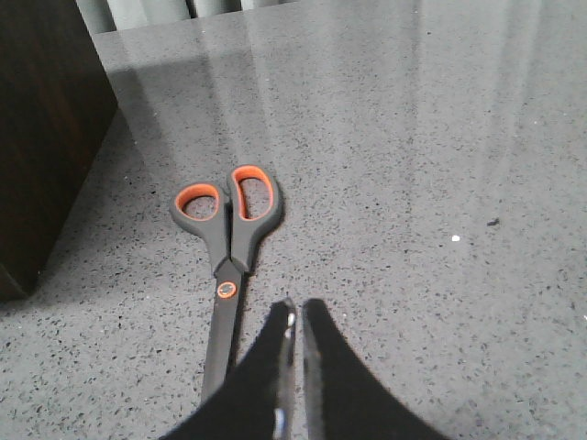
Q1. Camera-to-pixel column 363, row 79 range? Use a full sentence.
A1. The distance from the camera to pixel column 363, row 79 is 44.8 cm.

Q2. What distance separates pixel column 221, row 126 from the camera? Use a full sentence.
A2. Seen from the camera, pixel column 221, row 126 lies at a depth of 41.2 cm.

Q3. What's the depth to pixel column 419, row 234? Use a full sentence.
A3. Along the camera's viewing axis, pixel column 419, row 234 is 27.9 cm out.

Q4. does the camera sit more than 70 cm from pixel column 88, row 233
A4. No.

